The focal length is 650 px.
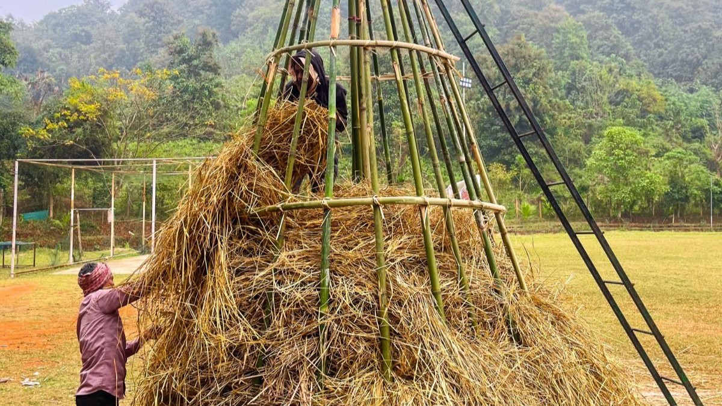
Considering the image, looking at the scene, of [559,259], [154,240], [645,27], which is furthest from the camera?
[645,27]

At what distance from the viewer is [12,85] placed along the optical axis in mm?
27406

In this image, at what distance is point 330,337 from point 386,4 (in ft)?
5.89

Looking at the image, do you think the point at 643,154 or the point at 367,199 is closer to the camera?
the point at 367,199

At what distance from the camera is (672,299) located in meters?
10.4

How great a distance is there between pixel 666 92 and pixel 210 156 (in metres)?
51.1

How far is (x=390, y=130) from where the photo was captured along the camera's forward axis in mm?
26781

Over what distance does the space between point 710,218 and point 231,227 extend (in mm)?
37740

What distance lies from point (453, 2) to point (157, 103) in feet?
147

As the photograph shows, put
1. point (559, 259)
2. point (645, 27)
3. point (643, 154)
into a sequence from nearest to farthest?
point (559, 259) → point (643, 154) → point (645, 27)

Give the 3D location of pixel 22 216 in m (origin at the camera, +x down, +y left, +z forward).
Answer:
(0.53, 13.04, 25.02)

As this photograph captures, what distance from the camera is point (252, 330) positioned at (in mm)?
2885

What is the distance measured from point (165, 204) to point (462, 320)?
21603 millimetres

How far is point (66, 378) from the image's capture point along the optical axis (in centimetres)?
571

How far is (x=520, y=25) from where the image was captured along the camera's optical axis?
67.1 meters

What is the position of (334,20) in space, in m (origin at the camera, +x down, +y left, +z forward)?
(-0.92, 0.13, 3.25)

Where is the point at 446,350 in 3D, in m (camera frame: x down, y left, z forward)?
(0.64, -0.37, 2.82)

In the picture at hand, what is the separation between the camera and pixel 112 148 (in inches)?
1063

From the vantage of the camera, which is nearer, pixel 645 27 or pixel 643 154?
pixel 643 154

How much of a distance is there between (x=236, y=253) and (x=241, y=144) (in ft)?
1.90

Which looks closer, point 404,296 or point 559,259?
point 404,296

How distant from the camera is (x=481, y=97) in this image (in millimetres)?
37312

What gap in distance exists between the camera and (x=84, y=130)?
85.6ft
